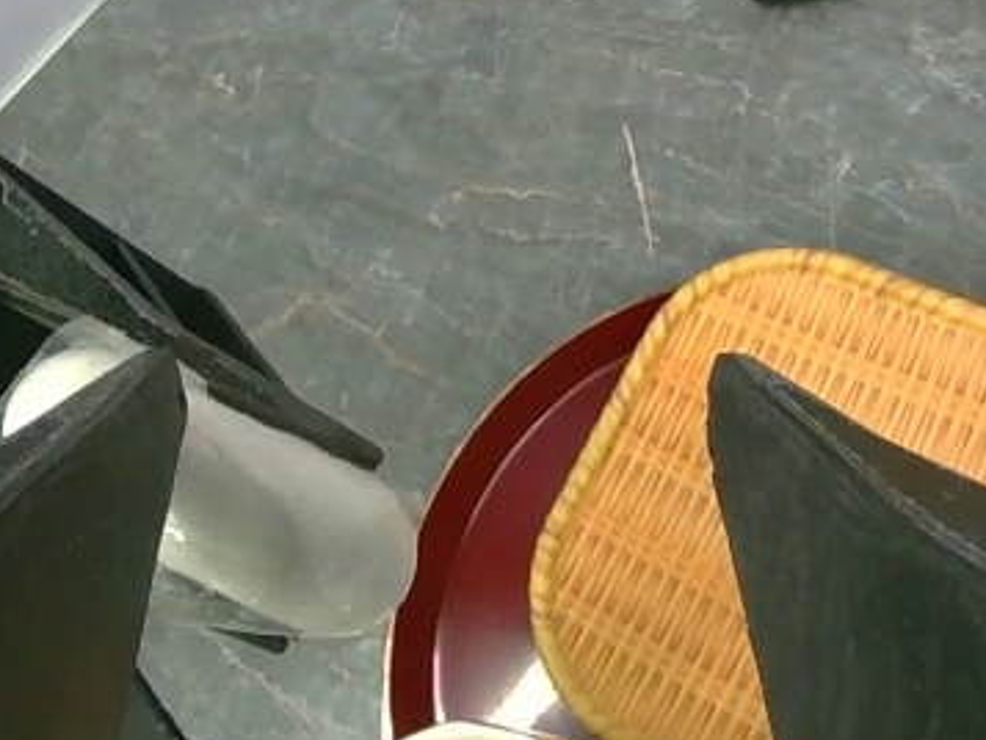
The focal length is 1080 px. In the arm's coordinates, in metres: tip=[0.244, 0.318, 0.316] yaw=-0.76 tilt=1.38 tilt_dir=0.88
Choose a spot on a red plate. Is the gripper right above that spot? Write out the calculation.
Red plate: at (465, 661)
Going straight down, the gripper lands at: (736, 650)
Error right in the picture ≈ -0.105 m
Error up in the picture ≈ 0.001 m
Picture right, in the arm's axes = (cos(yaw), sin(yaw)) = (cos(-0.76), sin(-0.76)) = (0.725, -0.689)
Picture up, in the arm's axes = (-sin(yaw), cos(yaw)) = (0.689, 0.725)
Move = error right * picture right + error up * picture up = -0.105 * (0.725, -0.689) + 0.001 * (0.689, 0.725) = (-0.075, 0.073) m
Target = tip + move = (0.244, 0.318) + (-0.075, 0.073) = (0.169, 0.391) m
Distance to move = sqrt((-0.075)^2 + 0.073^2) = 0.105 m
Lined up (within 0.02 m)? 0.105 >= 0.02, so no
